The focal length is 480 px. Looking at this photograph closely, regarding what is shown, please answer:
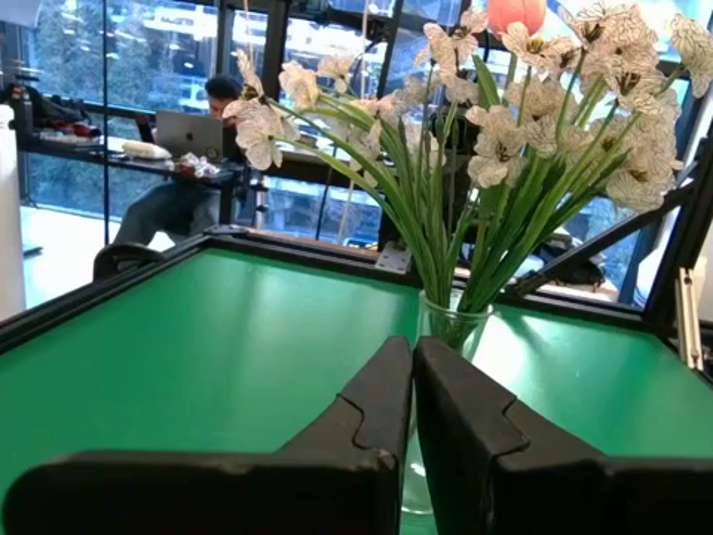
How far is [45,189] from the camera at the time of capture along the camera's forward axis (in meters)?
3.622

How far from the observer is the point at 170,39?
3384mm

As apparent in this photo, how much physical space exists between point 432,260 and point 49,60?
4.196 metres

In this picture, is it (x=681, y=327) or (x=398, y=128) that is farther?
(x=681, y=327)

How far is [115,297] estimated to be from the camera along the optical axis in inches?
22.37

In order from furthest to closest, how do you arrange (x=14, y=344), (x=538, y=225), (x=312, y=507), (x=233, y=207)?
(x=233, y=207), (x=14, y=344), (x=538, y=225), (x=312, y=507)

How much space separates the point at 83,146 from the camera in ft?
7.185

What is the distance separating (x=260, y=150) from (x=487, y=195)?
148mm

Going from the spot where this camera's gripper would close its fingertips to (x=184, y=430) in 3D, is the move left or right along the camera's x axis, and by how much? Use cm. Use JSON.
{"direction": "left", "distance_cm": 14.2}

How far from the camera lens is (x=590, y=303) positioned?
810 millimetres

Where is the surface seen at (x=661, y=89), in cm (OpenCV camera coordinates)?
(13.2, -7.7, 20.4)

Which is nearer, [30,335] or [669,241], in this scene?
[30,335]

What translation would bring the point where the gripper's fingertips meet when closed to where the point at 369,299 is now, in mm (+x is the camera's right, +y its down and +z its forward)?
(6, 26, 583)

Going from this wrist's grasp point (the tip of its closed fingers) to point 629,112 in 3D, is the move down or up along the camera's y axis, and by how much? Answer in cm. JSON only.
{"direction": "up", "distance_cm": 9.1}

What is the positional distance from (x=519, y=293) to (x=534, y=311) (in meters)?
0.037

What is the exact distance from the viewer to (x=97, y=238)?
347.5cm

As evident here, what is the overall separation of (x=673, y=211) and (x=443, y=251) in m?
0.619

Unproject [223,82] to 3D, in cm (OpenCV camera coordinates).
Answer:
(-75.4, -105.1, 276.1)

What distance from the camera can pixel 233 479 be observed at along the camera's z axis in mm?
35

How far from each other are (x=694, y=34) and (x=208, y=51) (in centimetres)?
365.3

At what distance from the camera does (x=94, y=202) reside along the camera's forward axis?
11.714ft

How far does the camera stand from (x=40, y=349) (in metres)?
0.436

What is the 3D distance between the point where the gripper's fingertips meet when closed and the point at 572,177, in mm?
178

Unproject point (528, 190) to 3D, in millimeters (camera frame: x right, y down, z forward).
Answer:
(91, -40, 251)

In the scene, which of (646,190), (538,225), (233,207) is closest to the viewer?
(646,190)

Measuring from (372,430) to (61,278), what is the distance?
3.195 meters

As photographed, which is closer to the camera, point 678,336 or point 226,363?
point 226,363
